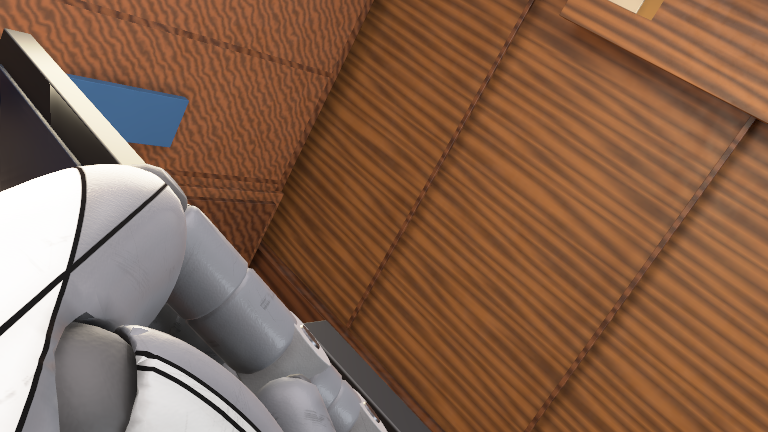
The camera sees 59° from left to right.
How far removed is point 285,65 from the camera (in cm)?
251.0

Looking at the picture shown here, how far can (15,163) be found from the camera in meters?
0.722

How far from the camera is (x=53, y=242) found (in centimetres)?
8.9

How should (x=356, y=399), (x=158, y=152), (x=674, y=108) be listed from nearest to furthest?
(x=356, y=399), (x=674, y=108), (x=158, y=152)

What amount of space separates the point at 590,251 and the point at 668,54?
0.635 m

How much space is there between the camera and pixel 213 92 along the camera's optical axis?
236.4 cm

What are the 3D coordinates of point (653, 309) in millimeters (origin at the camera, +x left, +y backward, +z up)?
(-808, -2047, -280)

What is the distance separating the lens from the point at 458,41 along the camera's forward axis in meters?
2.498

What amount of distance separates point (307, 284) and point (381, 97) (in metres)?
0.856

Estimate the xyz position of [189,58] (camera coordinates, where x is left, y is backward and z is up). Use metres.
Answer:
(0.632, -2.221, 0.512)

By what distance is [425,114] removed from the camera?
257.8 centimetres

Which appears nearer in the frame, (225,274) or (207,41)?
(225,274)

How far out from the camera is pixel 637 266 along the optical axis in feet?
6.823

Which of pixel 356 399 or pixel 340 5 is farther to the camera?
pixel 340 5

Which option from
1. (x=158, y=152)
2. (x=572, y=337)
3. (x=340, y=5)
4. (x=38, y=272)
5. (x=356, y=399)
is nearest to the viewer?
(x=38, y=272)

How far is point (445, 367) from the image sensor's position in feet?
8.171

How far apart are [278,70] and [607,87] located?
1152mm

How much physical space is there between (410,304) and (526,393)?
54.9 cm

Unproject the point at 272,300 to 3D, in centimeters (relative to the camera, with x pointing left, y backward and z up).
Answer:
(2.5, -15.2, -1.9)

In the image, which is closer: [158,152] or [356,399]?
[356,399]

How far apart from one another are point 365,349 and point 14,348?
8.829 ft

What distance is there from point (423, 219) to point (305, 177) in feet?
2.126

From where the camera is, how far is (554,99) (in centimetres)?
226.1
